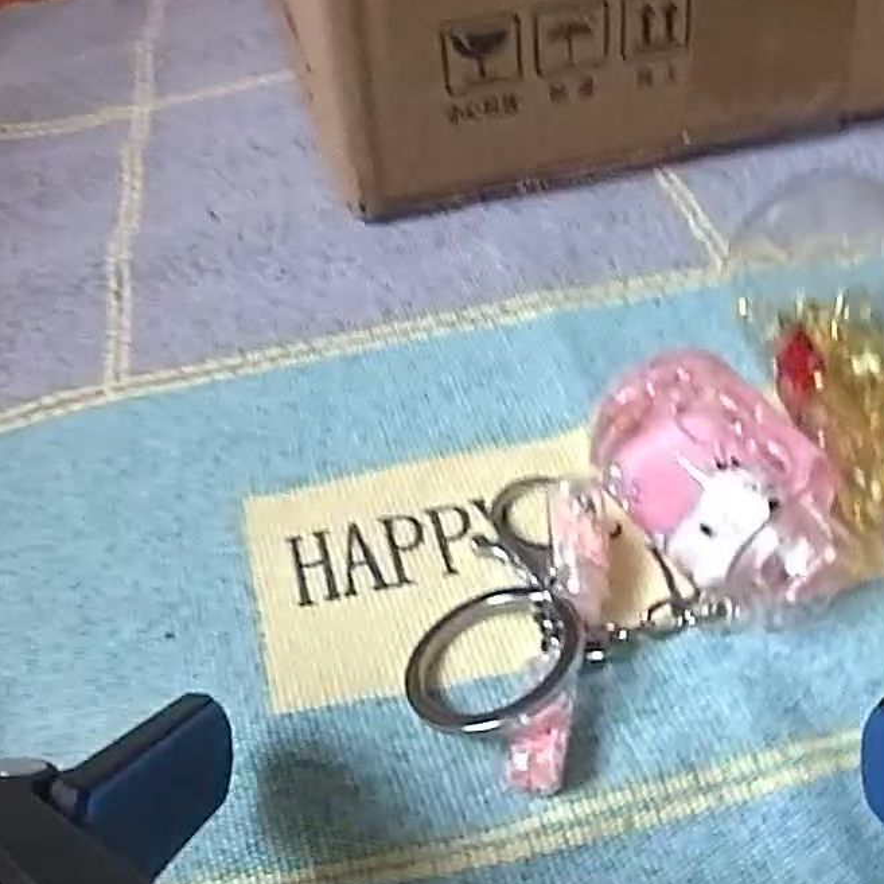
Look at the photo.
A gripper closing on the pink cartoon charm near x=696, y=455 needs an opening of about 32 mm.
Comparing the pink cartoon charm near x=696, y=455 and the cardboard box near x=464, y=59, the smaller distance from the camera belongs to the pink cartoon charm.
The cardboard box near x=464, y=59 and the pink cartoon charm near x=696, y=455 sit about 125 mm from each other.
